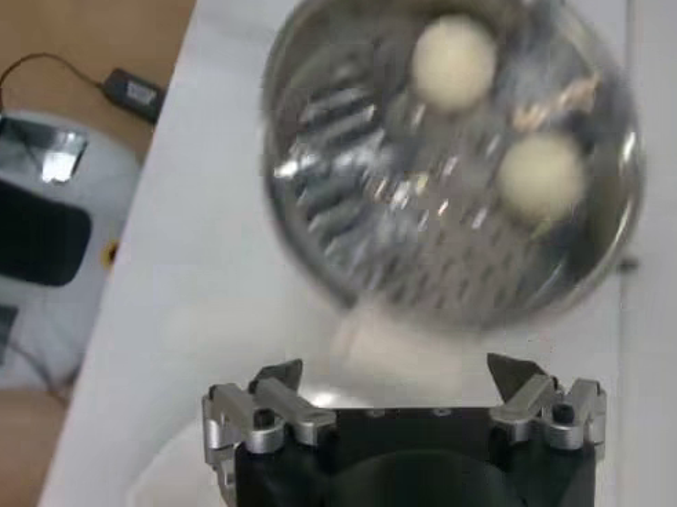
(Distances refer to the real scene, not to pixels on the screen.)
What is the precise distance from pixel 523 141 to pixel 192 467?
42.2 cm

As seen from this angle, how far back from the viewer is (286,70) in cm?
35.2

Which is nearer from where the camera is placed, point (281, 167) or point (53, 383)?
point (281, 167)

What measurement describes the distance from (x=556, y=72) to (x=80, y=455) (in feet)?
1.830

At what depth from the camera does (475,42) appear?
0.372 metres

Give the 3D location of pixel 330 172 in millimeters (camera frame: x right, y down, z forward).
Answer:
(-6, -67, 380)

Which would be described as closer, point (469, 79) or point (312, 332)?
point (469, 79)

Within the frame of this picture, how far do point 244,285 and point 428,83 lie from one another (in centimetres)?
27.4

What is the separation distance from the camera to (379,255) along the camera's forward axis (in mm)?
369

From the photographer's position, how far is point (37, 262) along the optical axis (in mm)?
905

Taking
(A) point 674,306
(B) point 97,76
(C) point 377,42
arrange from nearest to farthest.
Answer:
(C) point 377,42, (A) point 674,306, (B) point 97,76

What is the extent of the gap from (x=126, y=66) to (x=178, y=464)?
123.7 cm

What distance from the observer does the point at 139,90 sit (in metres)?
1.254

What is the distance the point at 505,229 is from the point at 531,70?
0.495ft

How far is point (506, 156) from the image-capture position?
386 mm

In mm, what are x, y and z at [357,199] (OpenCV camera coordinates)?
(17, -45, 377)

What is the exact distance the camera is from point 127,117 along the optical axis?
129.1cm

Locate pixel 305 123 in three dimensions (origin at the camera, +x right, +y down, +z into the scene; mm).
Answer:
(-27, -110, 390)

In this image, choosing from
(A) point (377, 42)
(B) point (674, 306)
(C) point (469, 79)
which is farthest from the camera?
(B) point (674, 306)

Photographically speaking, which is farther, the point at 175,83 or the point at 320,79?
the point at 175,83

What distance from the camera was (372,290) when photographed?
362 millimetres

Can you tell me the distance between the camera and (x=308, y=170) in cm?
37.9

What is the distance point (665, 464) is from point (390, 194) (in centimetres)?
39.6
